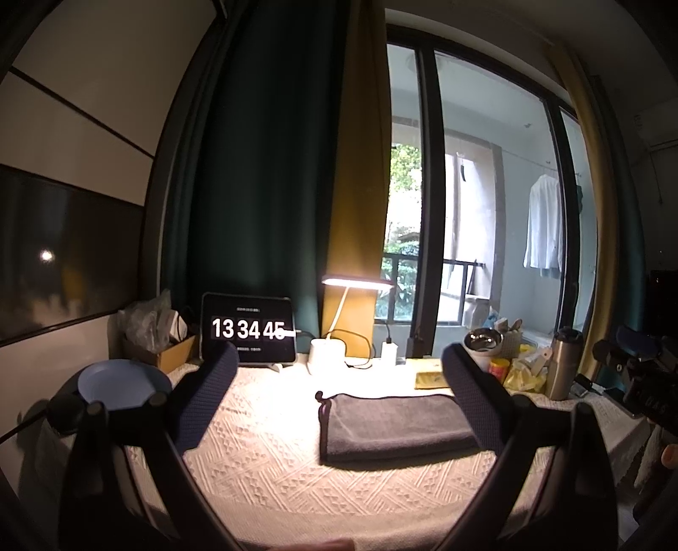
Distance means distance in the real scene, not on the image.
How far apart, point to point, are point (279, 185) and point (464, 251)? 2356mm.
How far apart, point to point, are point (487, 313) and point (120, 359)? 2677mm.
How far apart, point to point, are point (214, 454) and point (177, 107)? 792mm.
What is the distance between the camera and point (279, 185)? 648mm.
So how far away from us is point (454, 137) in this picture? 2173mm.
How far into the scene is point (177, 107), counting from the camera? 502mm.
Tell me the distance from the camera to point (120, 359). 386mm.
